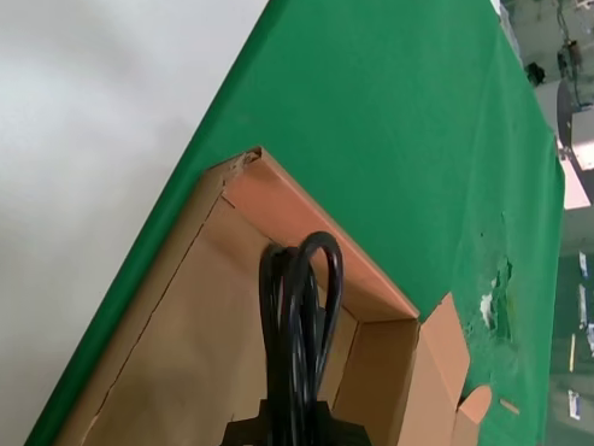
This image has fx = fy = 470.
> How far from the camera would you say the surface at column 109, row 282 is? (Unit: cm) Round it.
22 cm, roughly.
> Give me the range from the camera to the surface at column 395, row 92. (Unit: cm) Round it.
I'd estimate 47 cm.
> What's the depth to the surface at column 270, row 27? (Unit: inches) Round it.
That's 14 in.
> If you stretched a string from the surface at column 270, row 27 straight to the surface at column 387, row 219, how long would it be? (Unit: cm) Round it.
That's roughly 19 cm.
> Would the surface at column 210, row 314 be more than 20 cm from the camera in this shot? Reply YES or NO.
YES
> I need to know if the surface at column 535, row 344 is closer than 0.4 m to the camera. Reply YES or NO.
NO
